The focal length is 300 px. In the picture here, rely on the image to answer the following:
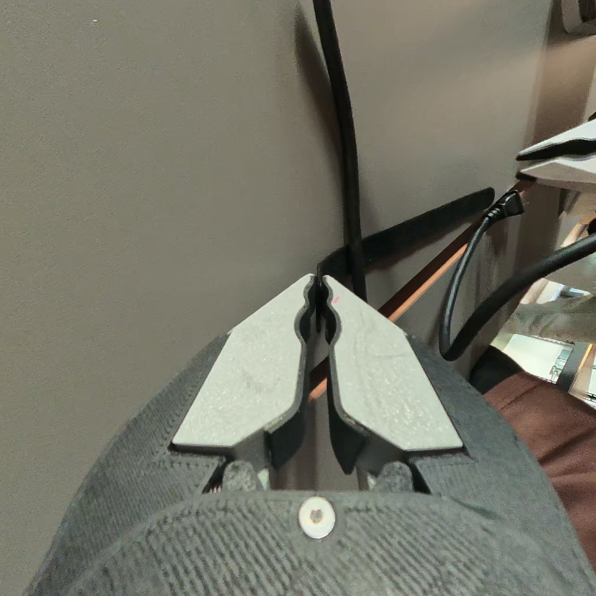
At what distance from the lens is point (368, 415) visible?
69mm

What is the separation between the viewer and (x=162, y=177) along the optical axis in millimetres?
114

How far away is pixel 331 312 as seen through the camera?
0.349 feet

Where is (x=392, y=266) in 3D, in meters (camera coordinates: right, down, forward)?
(0.066, -0.021, 0.206)

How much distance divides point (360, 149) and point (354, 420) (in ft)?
0.494

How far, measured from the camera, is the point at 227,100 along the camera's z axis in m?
0.122

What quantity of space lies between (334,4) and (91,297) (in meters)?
0.163

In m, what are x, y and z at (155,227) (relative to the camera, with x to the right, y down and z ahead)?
(-0.052, -0.026, 0.116)

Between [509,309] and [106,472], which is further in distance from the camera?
[509,309]

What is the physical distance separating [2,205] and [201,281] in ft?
0.197

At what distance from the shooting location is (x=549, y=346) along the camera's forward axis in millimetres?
2205

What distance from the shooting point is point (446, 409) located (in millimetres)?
69

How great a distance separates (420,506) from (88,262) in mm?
117

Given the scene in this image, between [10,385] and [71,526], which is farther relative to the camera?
[10,385]

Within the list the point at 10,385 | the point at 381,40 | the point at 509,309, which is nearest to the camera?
the point at 10,385

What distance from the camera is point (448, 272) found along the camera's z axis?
10.17 inches

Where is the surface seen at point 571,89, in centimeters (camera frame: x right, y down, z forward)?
(33.9, -25.6, 35.5)

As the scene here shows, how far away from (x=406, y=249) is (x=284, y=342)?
5.99 inches

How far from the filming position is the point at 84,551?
0.050 metres

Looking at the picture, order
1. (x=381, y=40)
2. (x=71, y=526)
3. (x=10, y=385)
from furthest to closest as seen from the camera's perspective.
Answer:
(x=381, y=40) → (x=10, y=385) → (x=71, y=526)

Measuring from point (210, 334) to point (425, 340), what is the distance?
0.636 ft

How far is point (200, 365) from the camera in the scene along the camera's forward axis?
0.283ft
